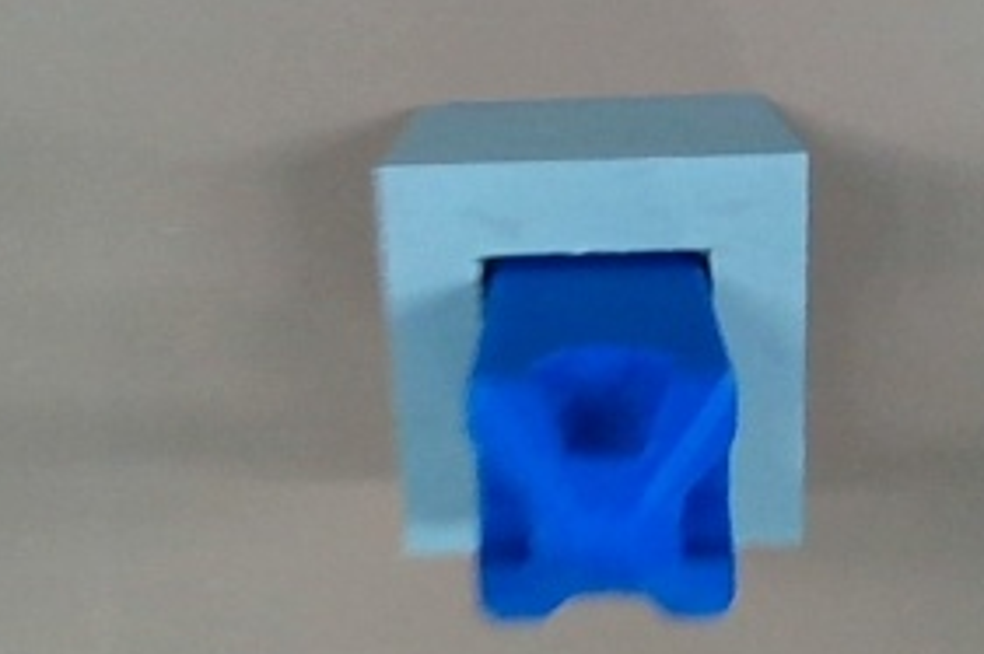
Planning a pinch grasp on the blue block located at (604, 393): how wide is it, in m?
Just about 0.044 m.

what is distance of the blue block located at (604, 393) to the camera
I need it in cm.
Roughly 23.7 cm.

